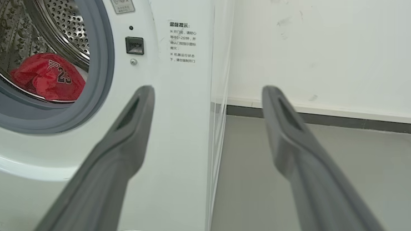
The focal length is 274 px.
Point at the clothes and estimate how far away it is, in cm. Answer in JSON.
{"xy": [46, 75], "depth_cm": 52.2}
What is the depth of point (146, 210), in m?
0.454
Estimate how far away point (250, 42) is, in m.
0.930
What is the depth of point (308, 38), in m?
0.889
